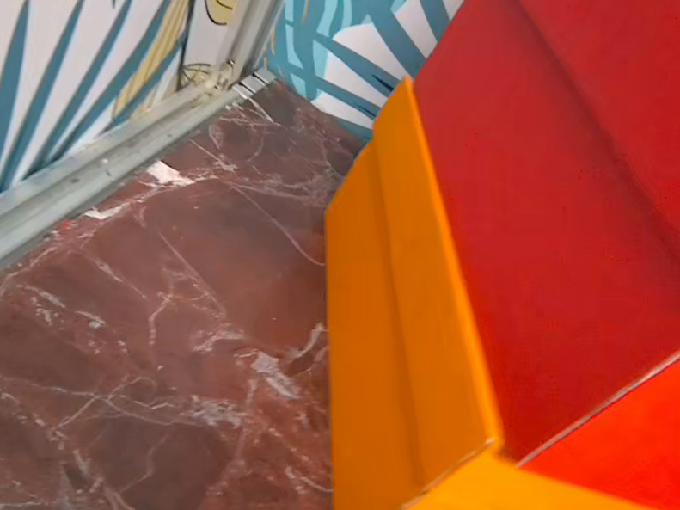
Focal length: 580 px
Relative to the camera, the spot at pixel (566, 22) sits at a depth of 10 in.
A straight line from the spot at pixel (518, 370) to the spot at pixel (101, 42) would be 13 in long.
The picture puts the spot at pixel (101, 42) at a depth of 15 in.
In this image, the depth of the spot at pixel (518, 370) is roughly 8 in.
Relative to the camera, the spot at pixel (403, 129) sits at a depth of 14 in.
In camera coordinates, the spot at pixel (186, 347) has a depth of 12 in.
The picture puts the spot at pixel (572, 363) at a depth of 7 in.
